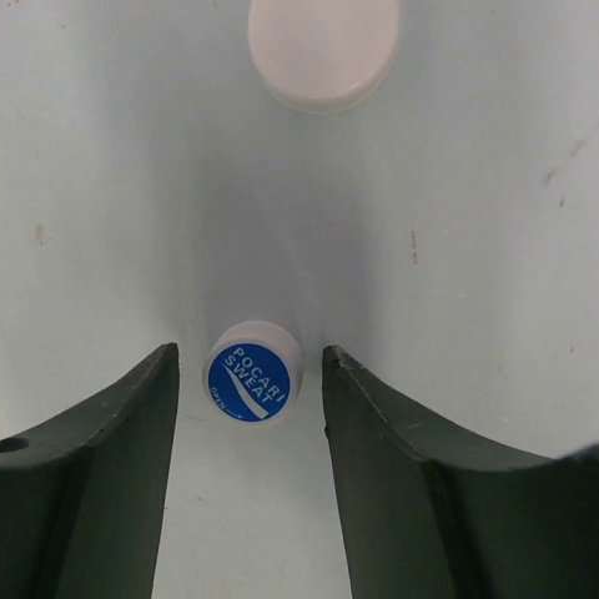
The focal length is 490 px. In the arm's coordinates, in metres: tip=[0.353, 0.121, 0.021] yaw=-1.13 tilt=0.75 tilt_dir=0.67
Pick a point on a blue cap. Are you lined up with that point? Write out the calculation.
Blue cap: at (255, 376)
Spot straight below the gripper: (250, 358)
Offset right in the image ≈ 0.003 m
Offset up in the image ≈ -0.004 m
Image right, in the arm's axes = (cos(yaw), sin(yaw)) = (cos(-1.13), sin(-1.13)) = (0.427, -0.904)
Image up, in the arm's axes = (-sin(yaw), cos(yaw)) = (0.904, 0.427)
Move = offset right × image right + offset up × image up = 0.003 × (0.427, -0.904) + (-0.004) × (0.904, 0.427) = (-0.002, -0.004) m
Target = tip + move = (0.353, 0.121) + (-0.002, -0.004) = (0.351, 0.117) m
Distance to move = √((-0.002)² + (-0.004)²) = 0.004 m
Lined up (within 0.02 m)? 0.004 < 0.02, so yes
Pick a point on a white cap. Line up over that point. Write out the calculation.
White cap: at (323, 51)
Spot straight below the gripper: (250, 358)
Offset right in the image ≈ 0.021 m
Offset up in the image ≈ 0.086 m
Image right, in the arm's axes = (cos(yaw), sin(yaw)) = (cos(-1.13), sin(-1.13)) = (0.427, -0.904)
Image up, in the arm's axes = (-sin(yaw), cos(yaw)) = (0.904, 0.427)
Move = offset right × image right + offset up × image up = 0.021 × (0.427, -0.904) + 0.086 × (0.904, 0.427) = (0.087, 0.018) m
Target = tip + move = (0.353, 0.121) + (0.087, 0.018) = (0.440, 0.139) m
Distance to move = √(0.087² + 0.018²) = 0.089 m
Lined up before moving (within 0.02 m)? 0.089 ≥ 0.02, so no
